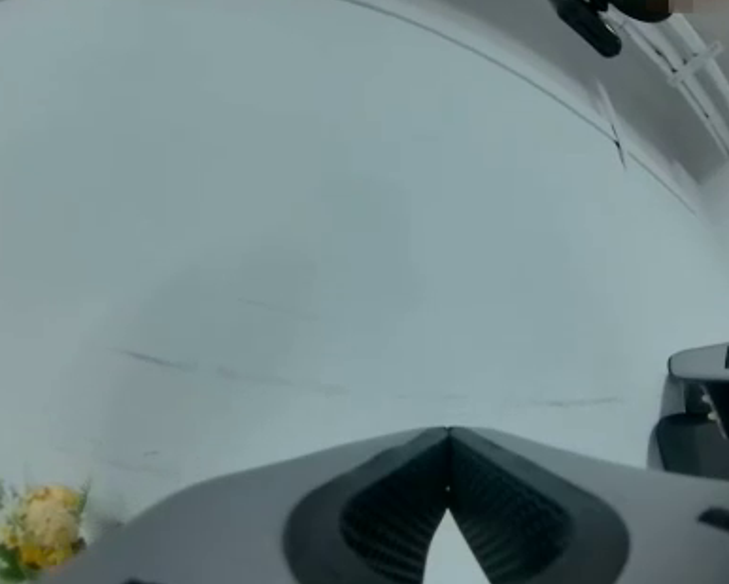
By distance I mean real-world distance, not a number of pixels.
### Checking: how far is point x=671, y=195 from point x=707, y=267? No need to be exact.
47 centimetres

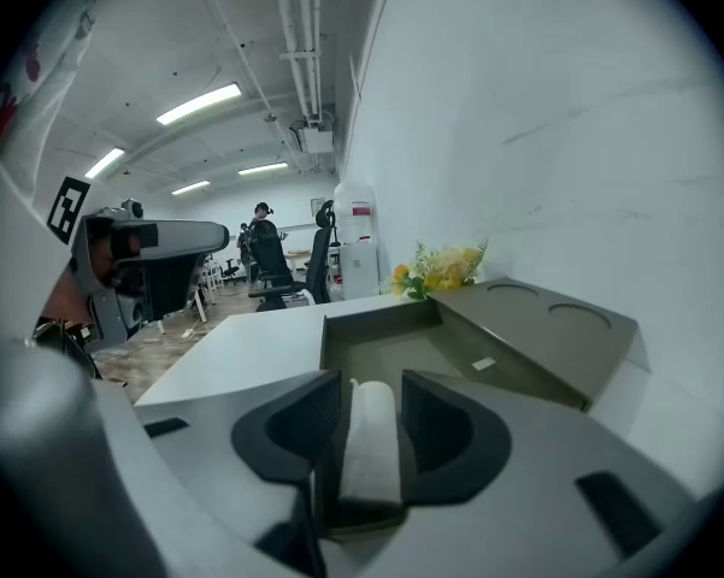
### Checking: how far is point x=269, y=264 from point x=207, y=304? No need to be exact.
290 centimetres

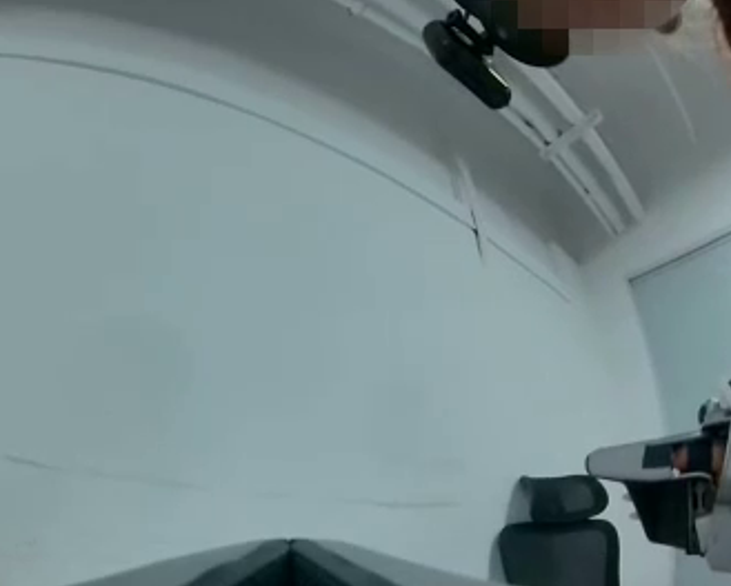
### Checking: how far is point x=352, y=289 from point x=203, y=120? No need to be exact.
64 centimetres

